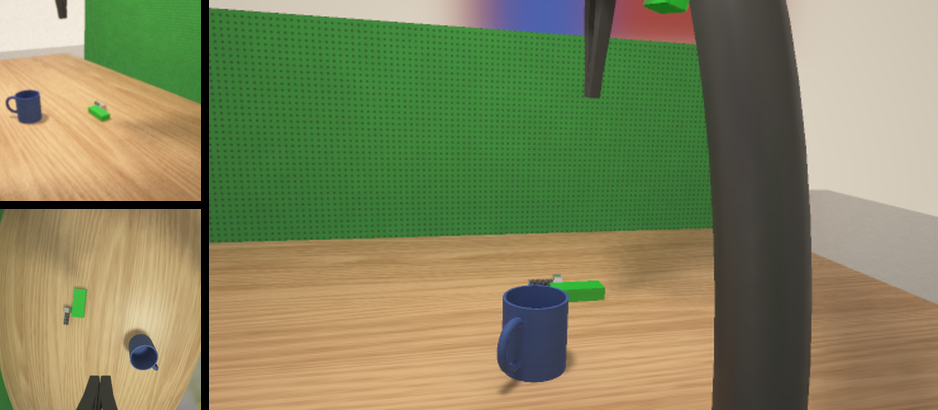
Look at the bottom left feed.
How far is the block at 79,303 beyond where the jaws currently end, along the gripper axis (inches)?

In the pointing direction, the distance still to close between the jaws and the block at 79,303 is 11.3 inches.

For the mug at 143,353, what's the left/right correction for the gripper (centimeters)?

Taken left-right from the claw, the mug at 143,353 is located 11.1 centimeters right.

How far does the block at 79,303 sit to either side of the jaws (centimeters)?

The lateral shift required before the jaws line up with the block at 79,303 is 7.5 centimeters left.

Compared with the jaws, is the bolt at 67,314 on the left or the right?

To grasp the bolt at 67,314, the jaws have to slide left.

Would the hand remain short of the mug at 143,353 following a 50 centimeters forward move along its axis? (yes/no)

No.

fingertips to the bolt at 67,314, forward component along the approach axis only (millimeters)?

Along the tool axis, the bolt at 67,314 sits beyond the tool tip by 292 millimeters.

